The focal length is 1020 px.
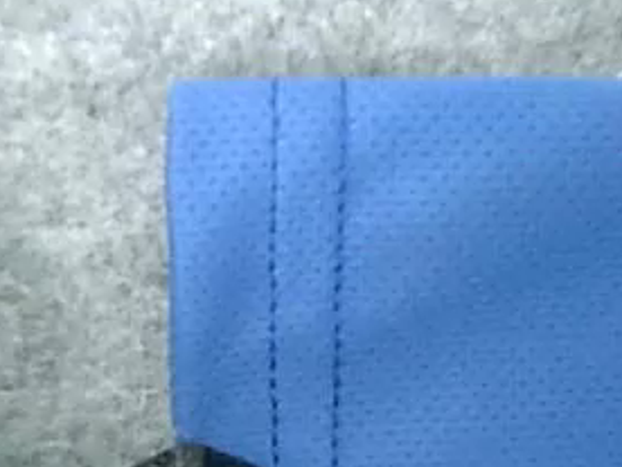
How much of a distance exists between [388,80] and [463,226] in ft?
0.060

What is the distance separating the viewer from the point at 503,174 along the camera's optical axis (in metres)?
0.117

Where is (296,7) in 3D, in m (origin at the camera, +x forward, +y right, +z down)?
(0.119, -0.002, -0.026)

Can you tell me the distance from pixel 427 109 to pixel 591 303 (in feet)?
0.096

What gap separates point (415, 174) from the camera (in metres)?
0.116

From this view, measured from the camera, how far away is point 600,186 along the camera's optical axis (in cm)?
11.8

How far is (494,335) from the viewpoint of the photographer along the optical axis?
0.119m

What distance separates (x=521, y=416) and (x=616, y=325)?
0.58 inches

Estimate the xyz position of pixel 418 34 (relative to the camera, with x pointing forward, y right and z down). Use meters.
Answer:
(0.121, 0.012, -0.023)

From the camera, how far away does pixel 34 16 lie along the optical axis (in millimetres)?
116

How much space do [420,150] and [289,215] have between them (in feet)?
0.053

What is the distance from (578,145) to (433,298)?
23 millimetres

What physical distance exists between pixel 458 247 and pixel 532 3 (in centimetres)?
2.9

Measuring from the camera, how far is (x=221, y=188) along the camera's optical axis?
115 mm

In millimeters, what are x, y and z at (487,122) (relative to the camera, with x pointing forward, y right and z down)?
(116, 19, -12)

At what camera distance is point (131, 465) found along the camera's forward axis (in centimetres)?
12.0

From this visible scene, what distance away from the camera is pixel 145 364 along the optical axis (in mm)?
121

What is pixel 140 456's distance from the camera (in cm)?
12.1
